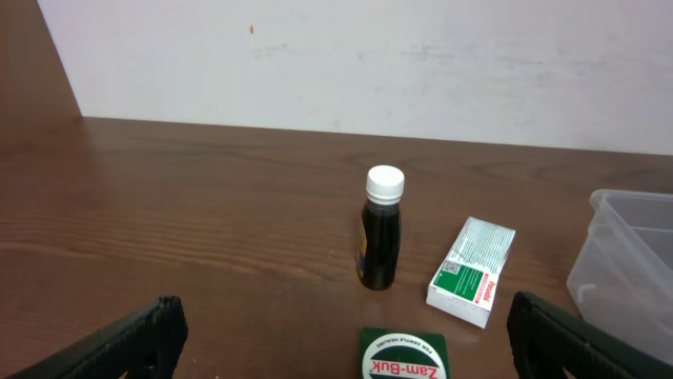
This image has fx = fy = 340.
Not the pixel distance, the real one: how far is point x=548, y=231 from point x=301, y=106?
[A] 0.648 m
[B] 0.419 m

[B] 0.419 m

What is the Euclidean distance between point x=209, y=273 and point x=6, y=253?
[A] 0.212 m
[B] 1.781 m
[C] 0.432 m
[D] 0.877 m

[A] 0.212 m

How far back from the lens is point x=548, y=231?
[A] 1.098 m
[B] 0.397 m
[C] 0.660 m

[B] 0.397 m

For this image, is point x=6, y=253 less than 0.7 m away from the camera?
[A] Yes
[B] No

[A] Yes

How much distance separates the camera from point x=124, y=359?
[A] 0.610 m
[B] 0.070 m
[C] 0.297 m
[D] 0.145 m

[B] 0.070 m

